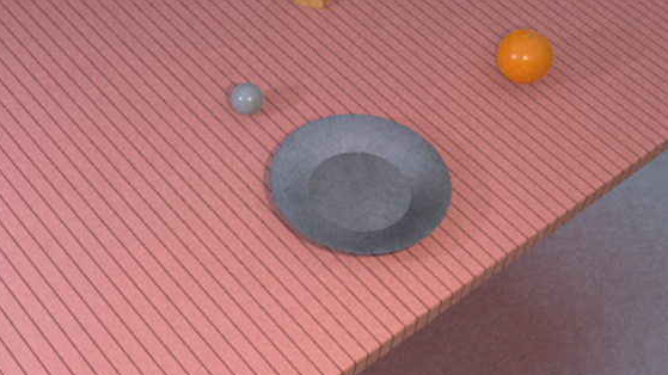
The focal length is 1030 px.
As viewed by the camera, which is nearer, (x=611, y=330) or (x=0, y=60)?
(x=0, y=60)

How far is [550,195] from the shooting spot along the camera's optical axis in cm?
122.8

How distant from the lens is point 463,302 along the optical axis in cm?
191.8

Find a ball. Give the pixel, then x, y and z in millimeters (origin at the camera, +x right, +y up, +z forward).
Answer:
(247,98), at (-103, 107, 1237)

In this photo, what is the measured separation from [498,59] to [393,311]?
402mm

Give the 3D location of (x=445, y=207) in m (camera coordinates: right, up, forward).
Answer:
(0.127, -0.022, 1.171)

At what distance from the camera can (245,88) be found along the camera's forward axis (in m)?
1.24

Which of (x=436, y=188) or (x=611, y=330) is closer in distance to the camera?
(x=436, y=188)

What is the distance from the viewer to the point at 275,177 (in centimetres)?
117.8

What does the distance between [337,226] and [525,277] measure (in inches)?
35.09

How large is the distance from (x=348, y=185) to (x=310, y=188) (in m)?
0.04

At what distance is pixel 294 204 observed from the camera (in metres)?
1.17

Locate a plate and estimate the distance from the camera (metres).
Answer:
[361,183], 1.208 metres

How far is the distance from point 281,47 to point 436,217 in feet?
1.13

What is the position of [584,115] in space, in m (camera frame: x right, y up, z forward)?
(0.324, 0.093, 1.322)

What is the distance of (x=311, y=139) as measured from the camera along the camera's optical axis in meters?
1.23

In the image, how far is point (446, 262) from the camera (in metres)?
1.15

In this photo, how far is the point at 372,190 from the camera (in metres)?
1.20
